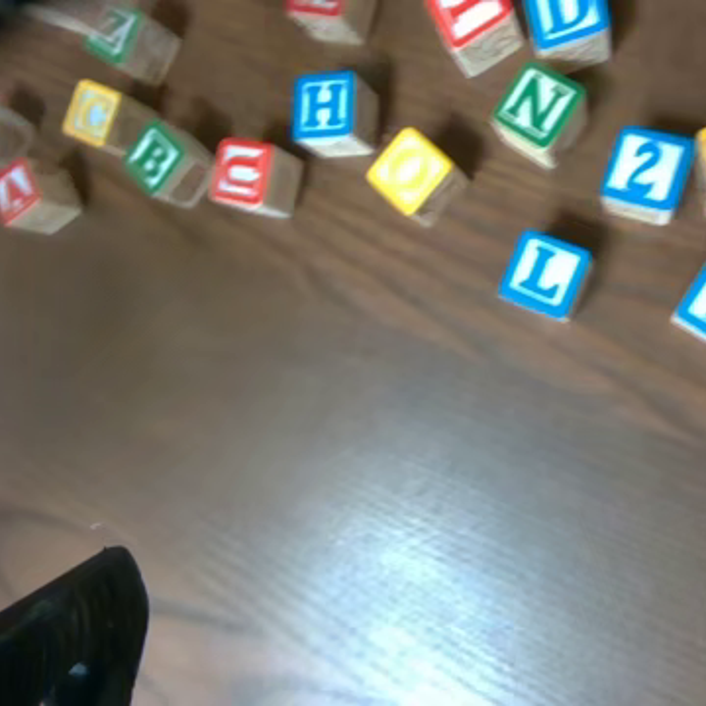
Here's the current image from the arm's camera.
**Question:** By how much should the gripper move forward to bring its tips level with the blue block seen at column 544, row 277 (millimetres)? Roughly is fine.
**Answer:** 183 millimeters

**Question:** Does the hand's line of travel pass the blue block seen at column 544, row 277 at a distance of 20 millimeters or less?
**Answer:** No

